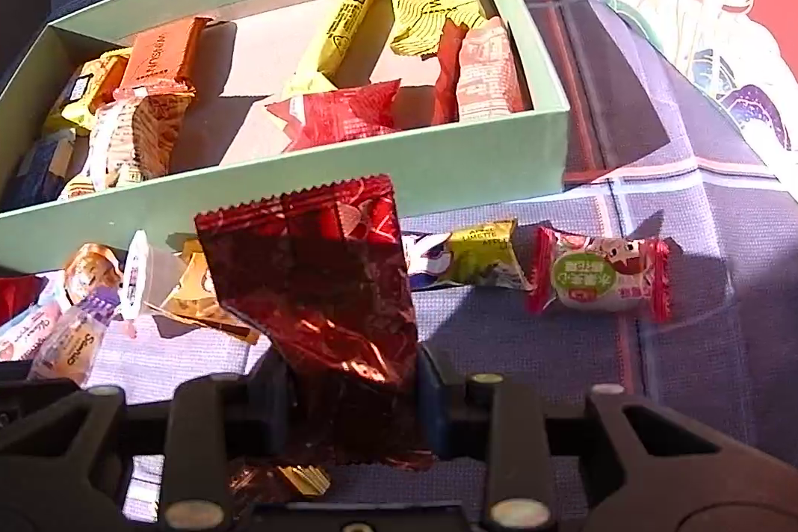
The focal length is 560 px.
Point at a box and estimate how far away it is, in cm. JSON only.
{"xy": [459, 165], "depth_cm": 25.1}
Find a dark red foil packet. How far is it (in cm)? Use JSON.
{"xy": [314, 266], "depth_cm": 13.0}
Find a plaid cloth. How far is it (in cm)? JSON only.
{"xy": [795, 344], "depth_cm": 19.0}
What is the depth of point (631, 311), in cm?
22.3
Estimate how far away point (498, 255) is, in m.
0.231
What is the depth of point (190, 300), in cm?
24.5
